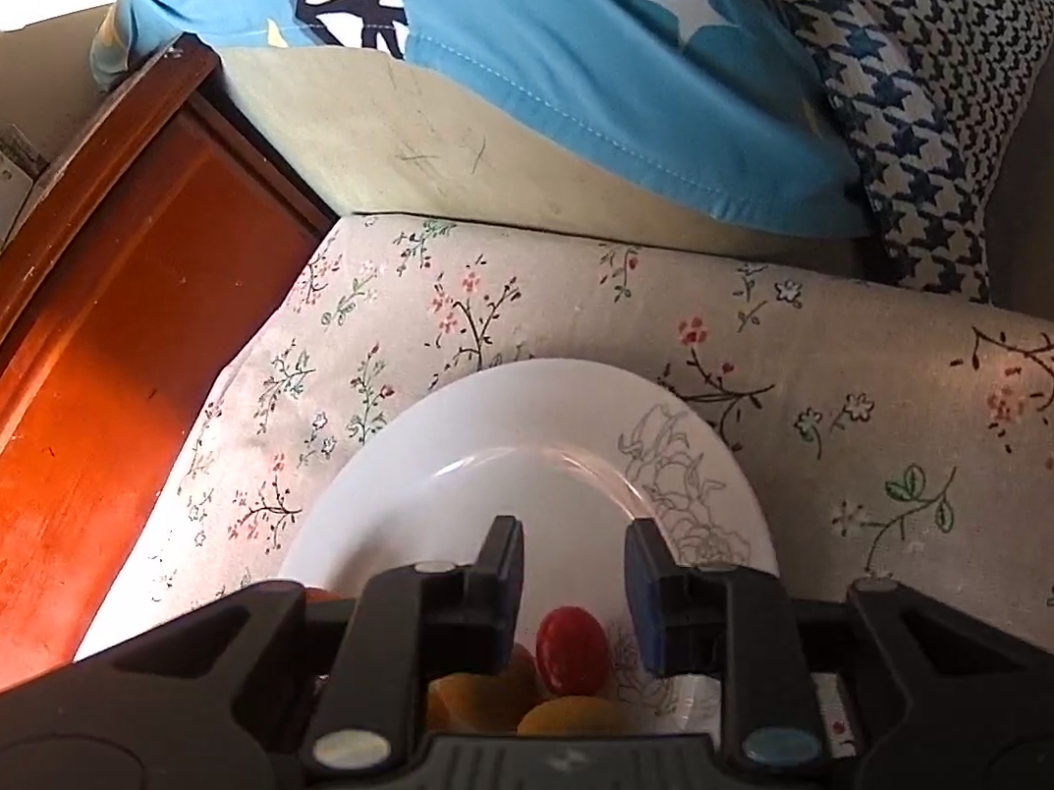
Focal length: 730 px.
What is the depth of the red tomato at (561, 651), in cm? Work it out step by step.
True span ≈ 1.9 cm
Endpoints: (535, 652), (607, 650)
Apparent span = √((607 − 535)² + (652 − 650)²) = 72 px
Depth = focal length × true span ÷ apparent span = 730 × 1.9 ÷ 72 = 19.3 cm
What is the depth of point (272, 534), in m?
0.316
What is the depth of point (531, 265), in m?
0.298
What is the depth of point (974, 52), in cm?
35.4
